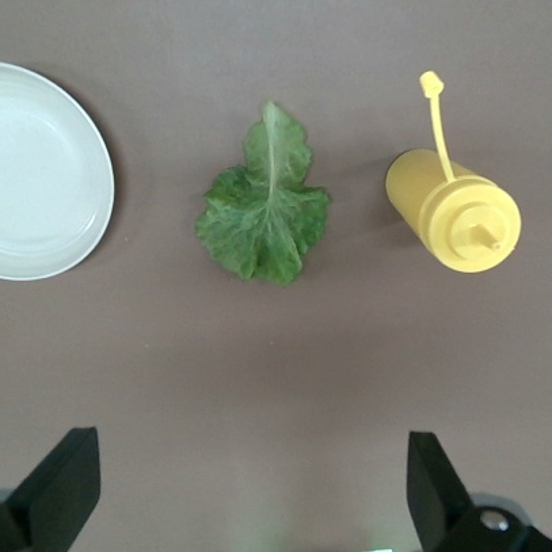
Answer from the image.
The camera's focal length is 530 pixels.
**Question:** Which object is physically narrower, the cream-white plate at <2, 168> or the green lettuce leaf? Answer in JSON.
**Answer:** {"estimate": "green lettuce leaf"}

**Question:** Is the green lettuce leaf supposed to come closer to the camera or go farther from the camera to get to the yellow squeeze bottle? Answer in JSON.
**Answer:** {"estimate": "closer"}

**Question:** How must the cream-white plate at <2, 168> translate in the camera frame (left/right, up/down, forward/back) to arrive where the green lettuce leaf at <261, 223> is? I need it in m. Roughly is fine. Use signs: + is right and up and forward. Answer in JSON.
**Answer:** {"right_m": 0.24, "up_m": -0.05, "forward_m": 0.01}

